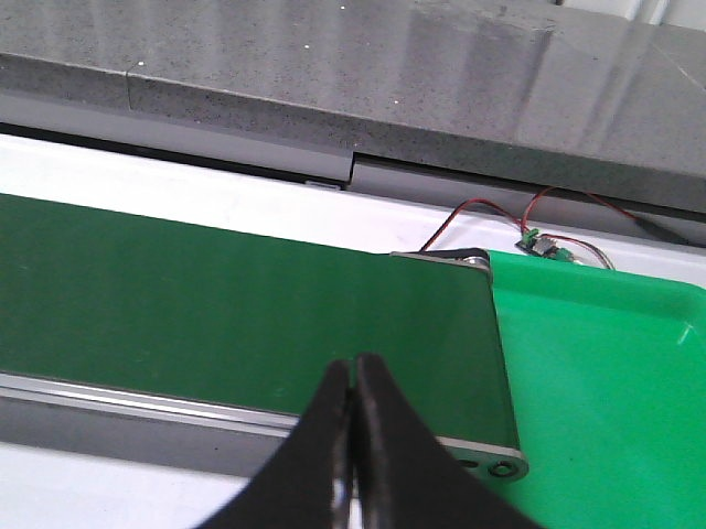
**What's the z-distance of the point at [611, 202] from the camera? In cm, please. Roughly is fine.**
about 57 centimeters

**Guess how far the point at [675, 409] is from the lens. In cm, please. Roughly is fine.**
about 42 centimeters

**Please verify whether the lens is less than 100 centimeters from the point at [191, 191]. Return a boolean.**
true

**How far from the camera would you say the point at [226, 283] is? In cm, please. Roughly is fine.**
about 36 centimeters

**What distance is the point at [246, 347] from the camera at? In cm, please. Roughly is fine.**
about 32 centimeters

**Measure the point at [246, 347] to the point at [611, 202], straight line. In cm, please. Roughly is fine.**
about 43 centimeters

